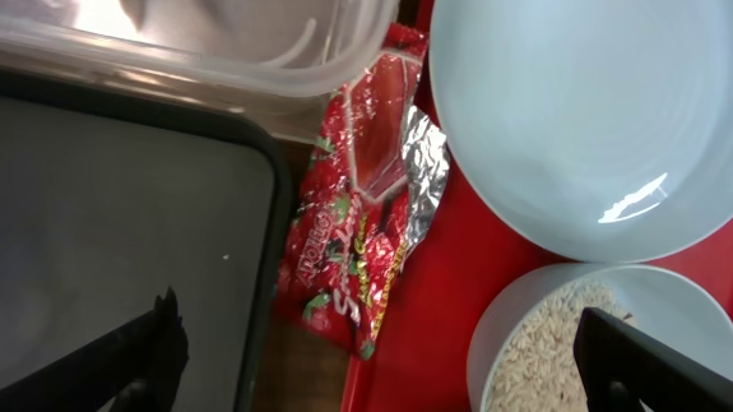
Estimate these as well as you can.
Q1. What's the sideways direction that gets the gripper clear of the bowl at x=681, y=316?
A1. left

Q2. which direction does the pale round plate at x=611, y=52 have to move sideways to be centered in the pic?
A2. left

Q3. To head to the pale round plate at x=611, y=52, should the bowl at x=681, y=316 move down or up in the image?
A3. up

